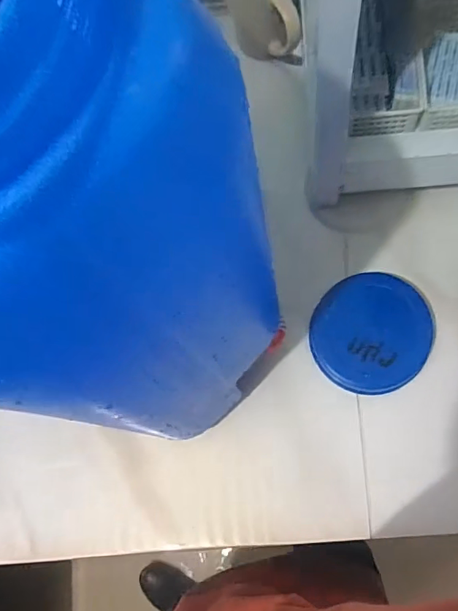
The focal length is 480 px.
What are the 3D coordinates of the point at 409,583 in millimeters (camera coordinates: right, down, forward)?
(317, 488, 743)

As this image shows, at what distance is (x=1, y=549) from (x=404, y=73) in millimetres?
603

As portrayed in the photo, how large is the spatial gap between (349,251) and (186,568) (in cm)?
105.7

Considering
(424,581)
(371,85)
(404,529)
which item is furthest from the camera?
(424,581)

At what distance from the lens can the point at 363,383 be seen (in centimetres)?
46.2

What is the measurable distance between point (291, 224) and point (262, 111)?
13.7 centimetres

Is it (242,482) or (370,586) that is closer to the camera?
(242,482)

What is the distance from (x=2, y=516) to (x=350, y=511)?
1.191ft

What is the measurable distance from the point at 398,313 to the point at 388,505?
0.629 ft

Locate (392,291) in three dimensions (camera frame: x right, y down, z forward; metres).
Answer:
(0.165, -0.011, 0.477)

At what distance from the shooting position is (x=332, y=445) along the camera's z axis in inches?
18.41

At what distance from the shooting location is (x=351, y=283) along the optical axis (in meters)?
0.49

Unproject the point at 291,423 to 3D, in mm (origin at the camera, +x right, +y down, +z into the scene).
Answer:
(66, 124, 483)

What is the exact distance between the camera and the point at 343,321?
48.0 cm

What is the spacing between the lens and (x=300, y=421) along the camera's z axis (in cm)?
48.2

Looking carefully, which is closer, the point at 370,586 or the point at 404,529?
the point at 404,529

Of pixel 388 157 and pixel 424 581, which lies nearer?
pixel 388 157

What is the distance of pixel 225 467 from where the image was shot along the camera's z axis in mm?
482

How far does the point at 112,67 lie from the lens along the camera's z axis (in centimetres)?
13.8

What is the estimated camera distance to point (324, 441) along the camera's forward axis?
471 mm

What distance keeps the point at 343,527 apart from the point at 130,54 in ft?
1.43

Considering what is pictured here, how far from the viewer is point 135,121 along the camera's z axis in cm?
14.9

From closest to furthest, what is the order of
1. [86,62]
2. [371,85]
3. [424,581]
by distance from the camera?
[86,62], [371,85], [424,581]
